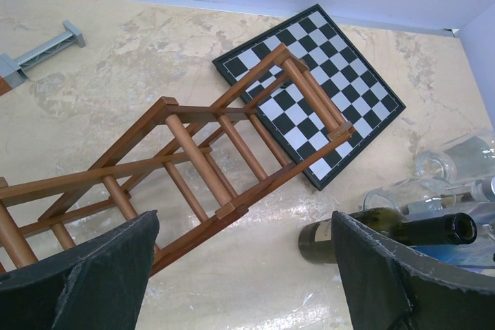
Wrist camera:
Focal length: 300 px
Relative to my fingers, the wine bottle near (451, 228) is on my right.
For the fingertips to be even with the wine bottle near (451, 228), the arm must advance 5.6 cm.
